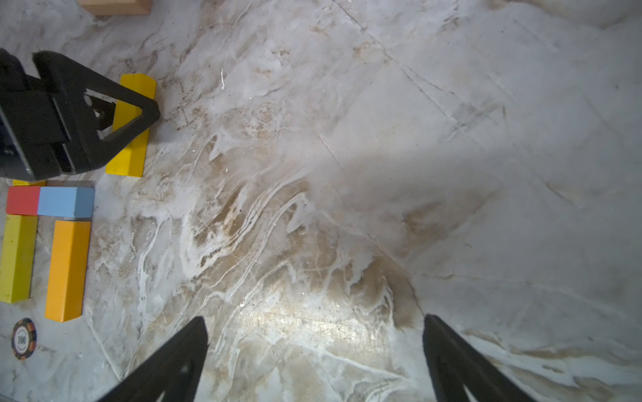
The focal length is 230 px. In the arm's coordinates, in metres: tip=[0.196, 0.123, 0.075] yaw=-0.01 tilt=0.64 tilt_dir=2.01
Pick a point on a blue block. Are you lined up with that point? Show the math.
Blue block: pixel (63, 201)
Going straight down, the gripper lands at: (346, 288)
Gap right in the image ~ -0.282 m
Gap up in the image ~ 0.060 m
Image right, in the arm's axes = (cos(yaw), sin(yaw)) = (cos(-0.01), sin(-0.01)) = (1.000, -0.010)
Image up, in the arm's axes = (-sin(yaw), cos(yaw)) = (0.010, 1.000)
Move = gap right * image right + gap up * image up = -0.282 * (1.000, -0.010) + 0.060 * (0.010, 1.000) = (-0.281, 0.063) m
Goal = tip + move = (0.196, 0.123) + (-0.281, 0.063) = (-0.085, 0.186) m
Distance to move = sqrt((-0.281)**2 + 0.063**2) = 0.288 m
Lined up (within 0.02 m)? 0.288 >= 0.02, so no
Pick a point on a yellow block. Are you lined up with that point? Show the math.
Yellow block: pixel (70, 249)
Going straight down, the gripper lands at: (346, 288)
Gap right in the image ~ -0.266 m
Gap up in the image ~ 0.017 m
Image right, in the arm's axes = (cos(yaw), sin(yaw)) = (cos(-0.01), sin(-0.01)) = (1.000, -0.010)
Image up, in the arm's axes = (-sin(yaw), cos(yaw)) = (0.010, 1.000)
Move = gap right * image right + gap up * image up = -0.266 * (1.000, -0.010) + 0.017 * (0.010, 1.000) = (-0.266, 0.020) m
Goal = tip + move = (0.196, 0.123) + (-0.266, 0.020) = (-0.070, 0.143) m
Distance to move = sqrt((-0.266)**2 + 0.020**2) = 0.267 m
Lined up (within 0.02 m)? 0.267 >= 0.02, so no
